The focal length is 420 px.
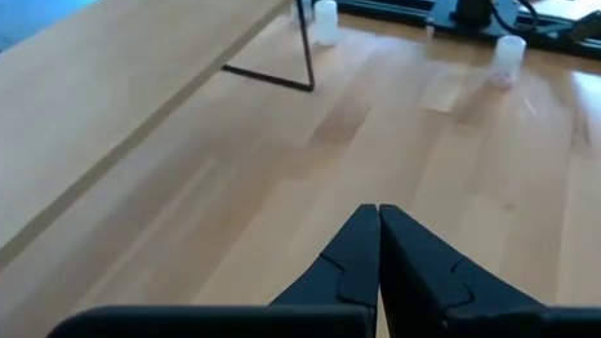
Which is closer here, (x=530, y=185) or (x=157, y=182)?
(x=530, y=185)

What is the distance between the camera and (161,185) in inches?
18.75

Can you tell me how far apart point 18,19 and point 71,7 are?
0.313m

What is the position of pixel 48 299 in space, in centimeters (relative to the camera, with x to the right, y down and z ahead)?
(-22.4, 11.7, 39.5)

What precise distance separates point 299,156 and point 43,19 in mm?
2929

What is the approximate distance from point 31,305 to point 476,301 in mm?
438

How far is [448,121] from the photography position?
497mm

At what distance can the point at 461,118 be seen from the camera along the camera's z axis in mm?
500

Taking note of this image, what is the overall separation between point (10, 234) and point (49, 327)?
0.160 meters

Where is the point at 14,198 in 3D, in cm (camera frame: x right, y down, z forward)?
(-17.8, 1.8, 27.7)

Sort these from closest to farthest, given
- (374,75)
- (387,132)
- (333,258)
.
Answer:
(333,258) → (387,132) → (374,75)

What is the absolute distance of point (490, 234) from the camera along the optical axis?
15.18 inches

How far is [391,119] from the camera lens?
0.511 m

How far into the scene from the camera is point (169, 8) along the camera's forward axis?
0.443m

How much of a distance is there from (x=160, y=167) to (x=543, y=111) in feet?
1.535

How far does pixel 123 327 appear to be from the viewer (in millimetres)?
37

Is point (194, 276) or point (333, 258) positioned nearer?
point (333, 258)

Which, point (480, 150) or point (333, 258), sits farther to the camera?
point (480, 150)

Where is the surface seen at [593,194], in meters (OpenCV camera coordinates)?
(0.302, 0.026, 0.402)

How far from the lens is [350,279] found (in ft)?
0.221

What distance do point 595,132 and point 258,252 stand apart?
0.410 meters

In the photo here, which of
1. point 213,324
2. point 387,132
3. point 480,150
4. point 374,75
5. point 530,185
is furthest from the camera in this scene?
point 374,75

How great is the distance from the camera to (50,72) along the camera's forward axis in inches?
14.81
